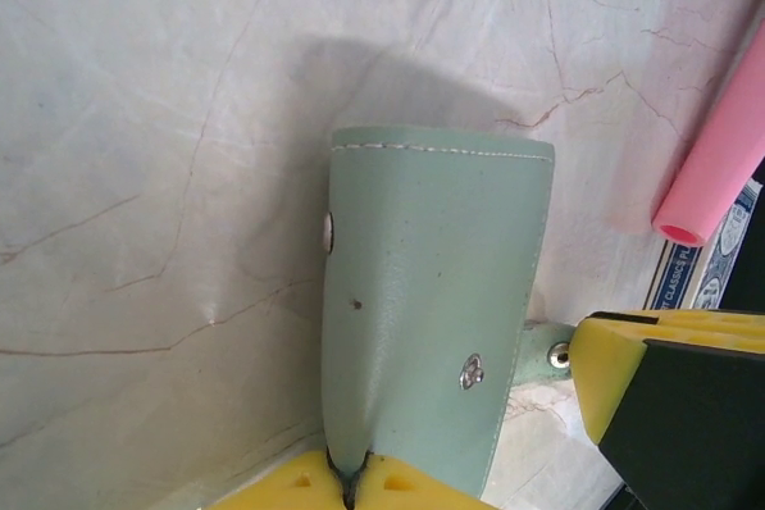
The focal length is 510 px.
- How far ahead of the fingertips is the pink stick, measured along the gripper's pointing direction? If it isn't there, say "NOT_FOUND".
- 143 millimetres
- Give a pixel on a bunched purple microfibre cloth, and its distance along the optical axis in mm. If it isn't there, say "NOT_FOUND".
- NOT_FOUND
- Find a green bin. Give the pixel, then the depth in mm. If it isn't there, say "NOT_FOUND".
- NOT_FOUND
- Given the gripper's current pointing direction, how far ahead of the fingertips is the blue patterned card box? If it isn't there, say "NOT_FOUND".
- 144 millimetres
